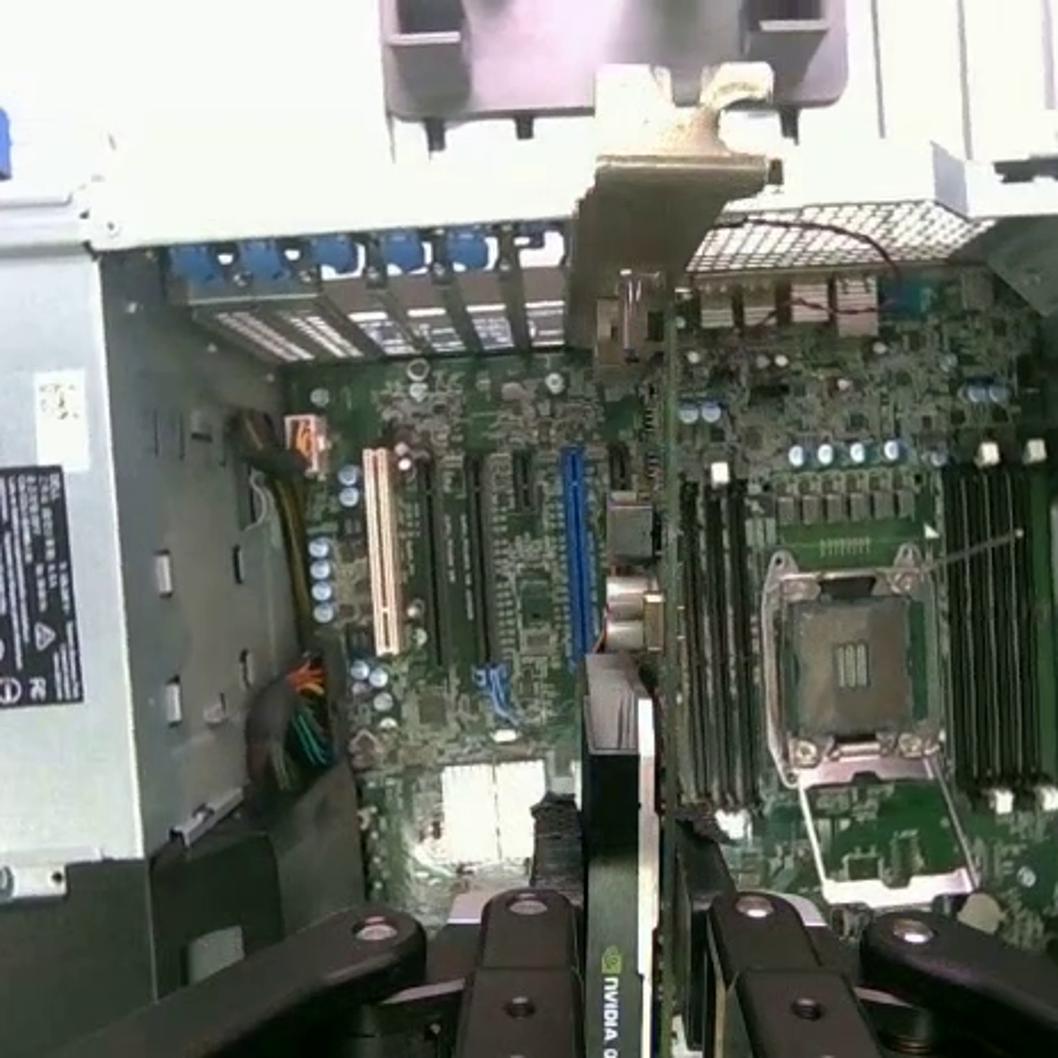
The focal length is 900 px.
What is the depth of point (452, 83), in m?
0.382
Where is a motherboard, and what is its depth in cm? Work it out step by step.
Position in the image: (794, 511)
Endpoints: (325, 660), (1043, 602)
Span in the image = sqrt((1043 - 325)^2 + (660 - 602)^2) = 720 px
Actual span ≈ 30.8 cm
Depth = focal length * actual span / span in the image = 900 * 30.8 / 720 = 38.5 cm
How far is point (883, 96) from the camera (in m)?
0.405
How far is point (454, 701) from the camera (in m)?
0.385
